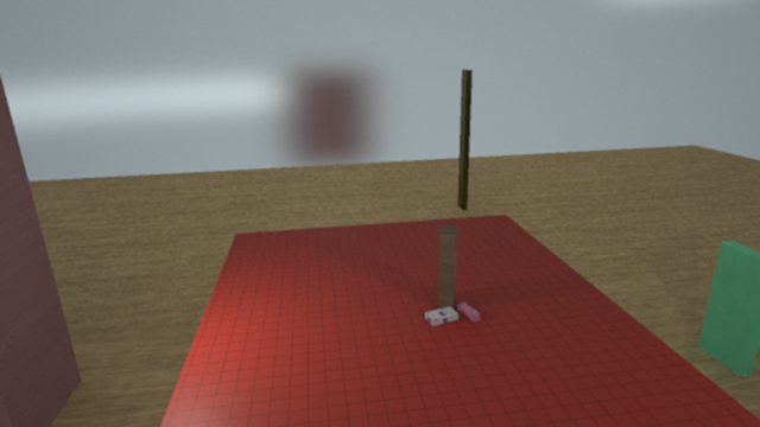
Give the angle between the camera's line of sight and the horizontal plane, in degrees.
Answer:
19°
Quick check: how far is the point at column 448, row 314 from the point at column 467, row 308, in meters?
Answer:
0.045 m
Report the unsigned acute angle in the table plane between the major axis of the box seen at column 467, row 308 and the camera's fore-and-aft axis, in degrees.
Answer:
27°
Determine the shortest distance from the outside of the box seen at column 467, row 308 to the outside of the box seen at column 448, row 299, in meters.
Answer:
0.008 m
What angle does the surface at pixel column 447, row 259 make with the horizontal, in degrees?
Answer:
90°
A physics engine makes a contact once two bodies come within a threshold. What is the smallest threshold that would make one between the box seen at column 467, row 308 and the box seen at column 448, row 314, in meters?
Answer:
0.019 m
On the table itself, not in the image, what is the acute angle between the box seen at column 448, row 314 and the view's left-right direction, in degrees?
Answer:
24°
